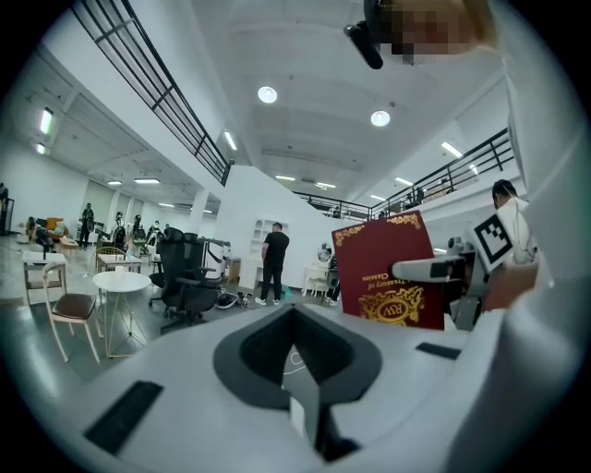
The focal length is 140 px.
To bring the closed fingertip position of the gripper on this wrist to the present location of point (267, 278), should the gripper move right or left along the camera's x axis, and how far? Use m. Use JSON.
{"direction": "left", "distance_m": 0.530}

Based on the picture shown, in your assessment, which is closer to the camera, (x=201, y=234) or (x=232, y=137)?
(x=232, y=137)

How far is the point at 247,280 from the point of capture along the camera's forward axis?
10.815ft

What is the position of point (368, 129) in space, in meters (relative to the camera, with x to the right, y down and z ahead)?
(2.681, -3.862, 3.952)

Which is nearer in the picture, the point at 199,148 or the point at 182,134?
the point at 182,134

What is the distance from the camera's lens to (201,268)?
5.029 ft

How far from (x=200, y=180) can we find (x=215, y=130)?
172.5cm

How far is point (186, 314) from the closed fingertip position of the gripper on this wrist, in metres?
1.924

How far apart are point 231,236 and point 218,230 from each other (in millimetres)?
487

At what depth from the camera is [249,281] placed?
3.297 meters

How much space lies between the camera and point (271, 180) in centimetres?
407.7

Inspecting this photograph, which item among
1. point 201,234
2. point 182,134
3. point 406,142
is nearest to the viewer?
point 182,134

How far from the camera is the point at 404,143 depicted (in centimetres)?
370.8

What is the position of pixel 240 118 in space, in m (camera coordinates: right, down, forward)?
(-1.837, -4.005, 3.717)

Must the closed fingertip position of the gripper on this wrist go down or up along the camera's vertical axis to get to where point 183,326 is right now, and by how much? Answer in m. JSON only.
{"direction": "down", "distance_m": 0.999}

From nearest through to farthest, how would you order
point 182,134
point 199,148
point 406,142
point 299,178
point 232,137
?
point 182,134
point 199,148
point 406,142
point 232,137
point 299,178

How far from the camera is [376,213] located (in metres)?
5.936

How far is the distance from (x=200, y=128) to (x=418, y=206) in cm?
587.0

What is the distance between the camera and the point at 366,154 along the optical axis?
5.185 meters

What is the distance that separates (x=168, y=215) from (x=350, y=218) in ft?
28.888

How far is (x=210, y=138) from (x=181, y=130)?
0.952 metres

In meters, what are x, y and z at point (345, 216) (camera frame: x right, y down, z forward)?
(2.241, -0.869, 5.863)

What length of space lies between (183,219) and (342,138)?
796.4 cm

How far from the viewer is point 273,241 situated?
2563 mm

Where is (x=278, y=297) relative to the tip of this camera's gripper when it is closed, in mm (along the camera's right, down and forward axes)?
(-335, 1186, 2542)

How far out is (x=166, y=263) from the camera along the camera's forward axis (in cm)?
109.8

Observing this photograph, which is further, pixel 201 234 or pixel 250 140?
pixel 201 234
